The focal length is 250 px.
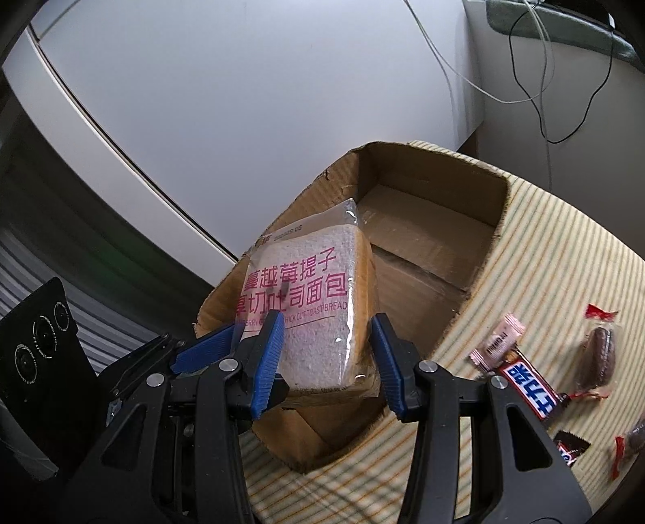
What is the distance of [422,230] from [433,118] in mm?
267

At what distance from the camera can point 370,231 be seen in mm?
255

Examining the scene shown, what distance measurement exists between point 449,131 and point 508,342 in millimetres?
416

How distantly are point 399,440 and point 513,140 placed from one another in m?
0.632

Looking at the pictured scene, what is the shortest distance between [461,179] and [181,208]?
0.875 ft

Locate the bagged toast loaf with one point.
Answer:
(310, 315)

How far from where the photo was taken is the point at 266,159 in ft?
0.808

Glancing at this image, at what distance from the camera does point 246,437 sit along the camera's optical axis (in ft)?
0.636

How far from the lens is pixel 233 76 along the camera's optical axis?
0.571ft

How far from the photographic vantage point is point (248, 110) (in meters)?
0.204

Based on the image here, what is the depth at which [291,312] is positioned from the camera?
133mm

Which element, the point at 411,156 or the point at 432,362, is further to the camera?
the point at 411,156

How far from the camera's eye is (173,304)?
0.394 metres

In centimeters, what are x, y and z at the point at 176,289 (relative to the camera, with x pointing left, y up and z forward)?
(25.4, -4.9, 38.2)

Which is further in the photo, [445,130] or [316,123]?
[445,130]

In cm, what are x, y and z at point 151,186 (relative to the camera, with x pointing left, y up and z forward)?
(16.0, 6.9, 18.7)

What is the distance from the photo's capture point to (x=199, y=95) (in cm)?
16.9

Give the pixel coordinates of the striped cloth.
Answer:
(566, 250)

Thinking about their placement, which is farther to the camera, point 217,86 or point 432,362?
point 217,86
